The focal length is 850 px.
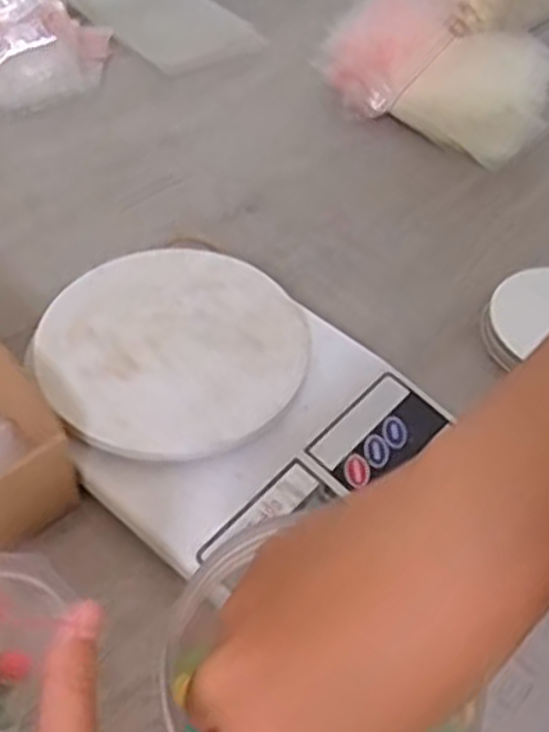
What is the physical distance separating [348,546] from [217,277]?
10.60 inches

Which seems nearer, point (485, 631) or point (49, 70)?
point (485, 631)

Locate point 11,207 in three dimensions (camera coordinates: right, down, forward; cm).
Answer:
(-16.9, -10.2, 54.4)

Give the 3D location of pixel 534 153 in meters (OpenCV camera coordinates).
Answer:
(0.194, -0.159, 0.615)

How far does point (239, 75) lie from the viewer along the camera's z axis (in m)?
0.643

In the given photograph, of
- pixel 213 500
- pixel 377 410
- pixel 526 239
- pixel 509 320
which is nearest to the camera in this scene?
pixel 213 500

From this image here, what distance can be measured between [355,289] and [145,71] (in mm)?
275

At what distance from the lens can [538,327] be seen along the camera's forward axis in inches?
18.60

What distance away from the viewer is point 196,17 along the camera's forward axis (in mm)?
698

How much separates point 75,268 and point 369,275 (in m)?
0.179

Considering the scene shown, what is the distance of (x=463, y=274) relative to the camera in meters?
0.533

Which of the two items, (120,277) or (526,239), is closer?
(120,277)

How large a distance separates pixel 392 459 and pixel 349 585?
206 mm

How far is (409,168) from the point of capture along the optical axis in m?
0.590

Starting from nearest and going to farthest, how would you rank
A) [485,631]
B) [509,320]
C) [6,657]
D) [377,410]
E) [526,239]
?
[485,631], [6,657], [377,410], [509,320], [526,239]

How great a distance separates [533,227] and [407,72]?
0.156 m

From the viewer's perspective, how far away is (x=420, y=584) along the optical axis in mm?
213

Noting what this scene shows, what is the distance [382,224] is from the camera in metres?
0.555

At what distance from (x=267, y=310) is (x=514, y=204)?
230mm

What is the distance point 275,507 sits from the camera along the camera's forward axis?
39.4cm

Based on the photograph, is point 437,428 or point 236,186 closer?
point 437,428

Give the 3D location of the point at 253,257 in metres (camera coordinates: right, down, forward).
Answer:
(-0.013, -0.068, 0.529)

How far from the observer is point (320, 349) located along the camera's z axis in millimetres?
452
